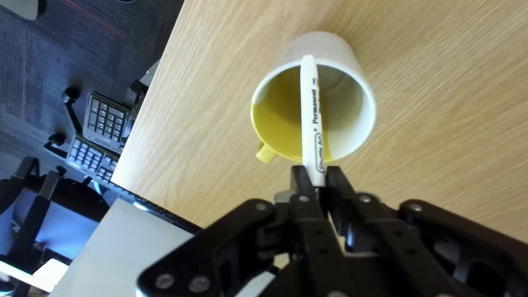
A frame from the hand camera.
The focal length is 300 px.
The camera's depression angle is 48°.
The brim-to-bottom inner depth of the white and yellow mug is 11.2 cm.
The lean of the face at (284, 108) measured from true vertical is 9°.
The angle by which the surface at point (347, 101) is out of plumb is 7°.
